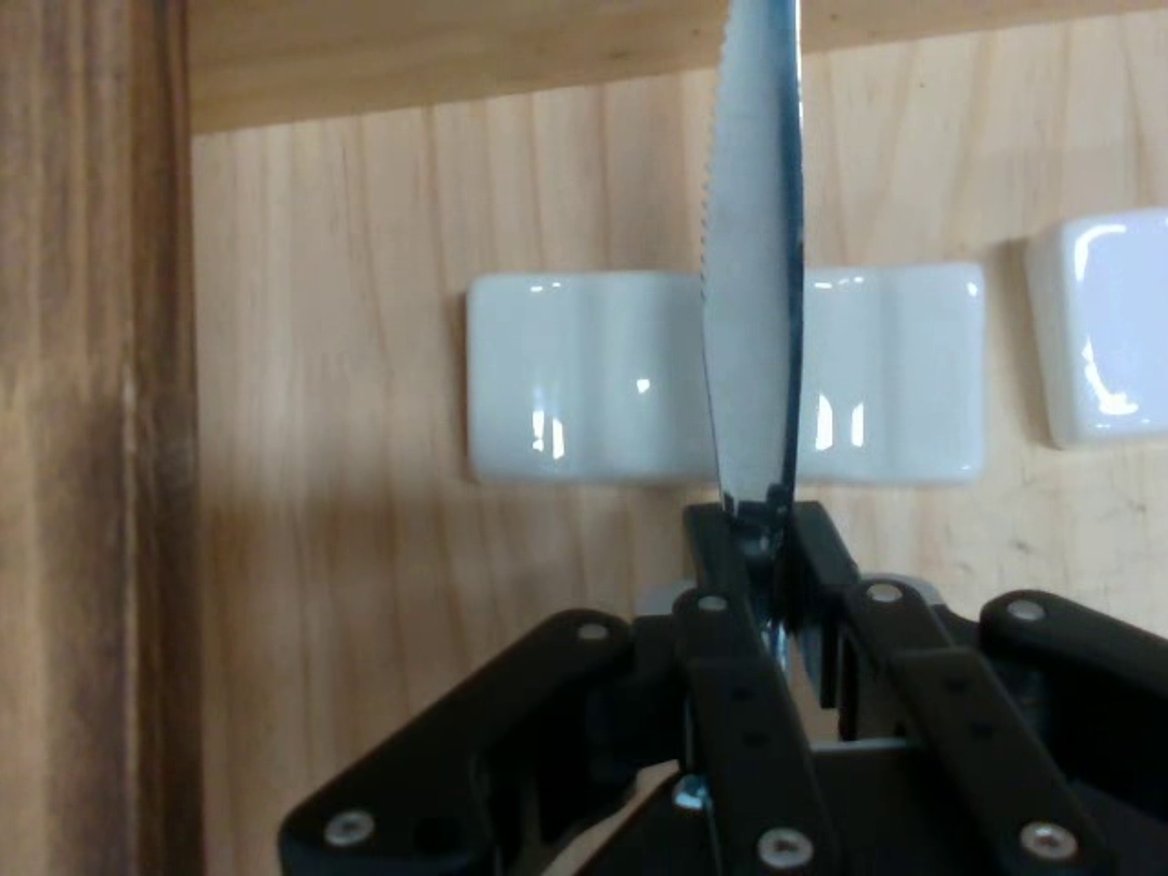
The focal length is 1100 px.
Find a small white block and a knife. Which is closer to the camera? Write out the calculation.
Small white block: pixel (1097, 269), depth ≈ 21.3 cm
Knife: pixel (756, 469), depth ≈ 18.6 cm
Comparison: 18.6 < 21.3
Closer: knife
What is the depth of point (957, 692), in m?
0.12
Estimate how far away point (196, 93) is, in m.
0.24
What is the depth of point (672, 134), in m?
0.25
